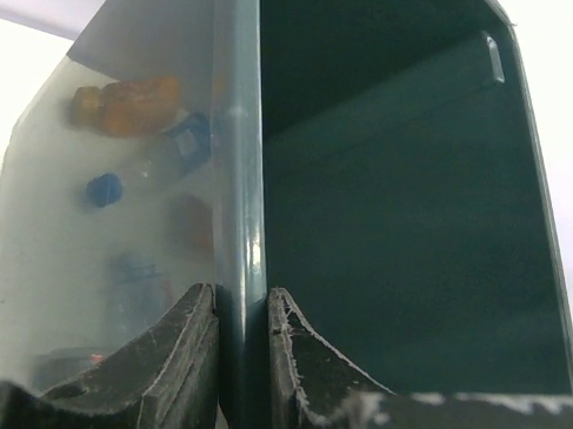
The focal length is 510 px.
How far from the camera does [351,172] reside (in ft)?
1.412

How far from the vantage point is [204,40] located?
0.177 m

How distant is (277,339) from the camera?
9.9cm

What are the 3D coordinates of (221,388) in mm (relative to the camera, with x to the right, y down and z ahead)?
(-16, 43, 123)

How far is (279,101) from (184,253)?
30.7cm

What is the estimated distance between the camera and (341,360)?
0.090 metres

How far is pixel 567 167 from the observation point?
0.532 meters

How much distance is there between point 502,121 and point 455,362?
0.555ft

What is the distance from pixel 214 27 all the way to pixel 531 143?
0.261 metres

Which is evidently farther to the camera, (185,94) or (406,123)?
(406,123)

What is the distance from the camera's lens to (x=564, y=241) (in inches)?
20.92

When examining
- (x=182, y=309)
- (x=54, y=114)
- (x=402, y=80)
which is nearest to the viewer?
(x=182, y=309)

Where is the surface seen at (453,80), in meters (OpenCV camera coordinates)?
(0.125, -0.100, 0.394)

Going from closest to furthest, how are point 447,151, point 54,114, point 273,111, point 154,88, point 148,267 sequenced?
point 148,267 < point 154,88 < point 54,114 < point 447,151 < point 273,111

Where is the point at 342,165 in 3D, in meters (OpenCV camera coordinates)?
(0.047, -0.041, 0.436)

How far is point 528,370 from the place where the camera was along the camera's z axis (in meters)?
0.317

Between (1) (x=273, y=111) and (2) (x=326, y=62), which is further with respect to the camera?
(1) (x=273, y=111)

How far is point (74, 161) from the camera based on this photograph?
0.888ft

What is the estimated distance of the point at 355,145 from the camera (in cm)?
43.3

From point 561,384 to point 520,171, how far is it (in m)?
0.138

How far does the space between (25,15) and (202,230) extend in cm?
46.6

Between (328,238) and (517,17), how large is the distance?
346 mm

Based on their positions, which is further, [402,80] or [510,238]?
[402,80]
